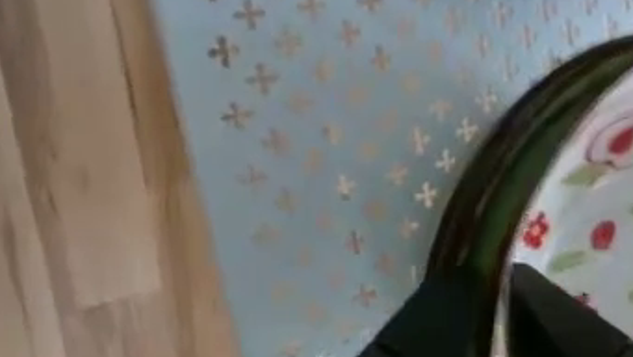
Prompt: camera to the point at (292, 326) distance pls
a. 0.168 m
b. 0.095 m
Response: a.

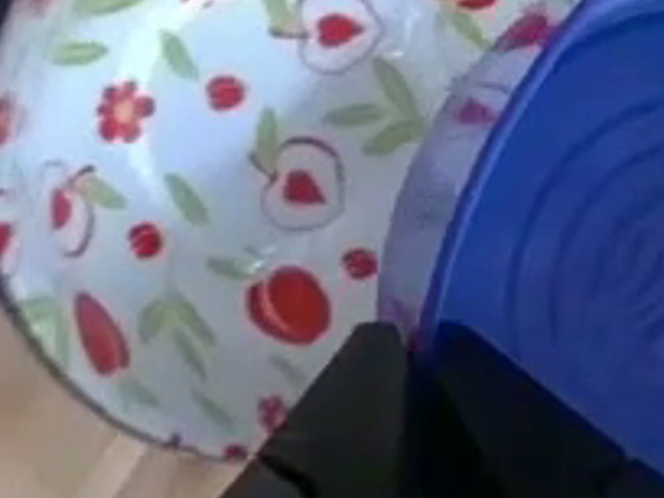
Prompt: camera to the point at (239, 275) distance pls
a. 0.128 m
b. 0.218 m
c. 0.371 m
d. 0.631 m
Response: b.

